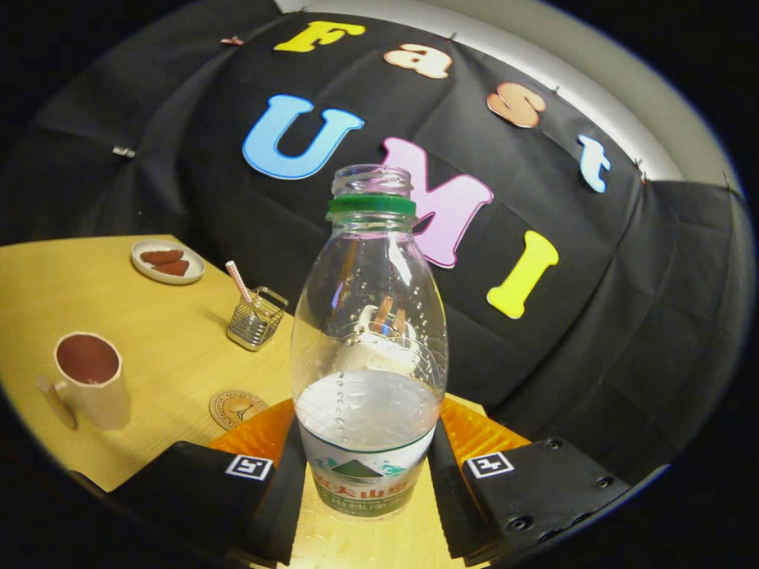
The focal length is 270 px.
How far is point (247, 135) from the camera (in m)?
0.638
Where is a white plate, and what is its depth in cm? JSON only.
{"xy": [149, 244], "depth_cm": 55.9}
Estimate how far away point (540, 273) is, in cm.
69.8
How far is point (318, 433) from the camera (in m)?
0.086
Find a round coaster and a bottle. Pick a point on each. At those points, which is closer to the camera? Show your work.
Round coaster: pixel (236, 406), depth ≈ 28.8 cm
Bottle: pixel (371, 346), depth ≈ 8.4 cm
Compare the depths: 8.4 < 28.8
Closer to the camera: bottle
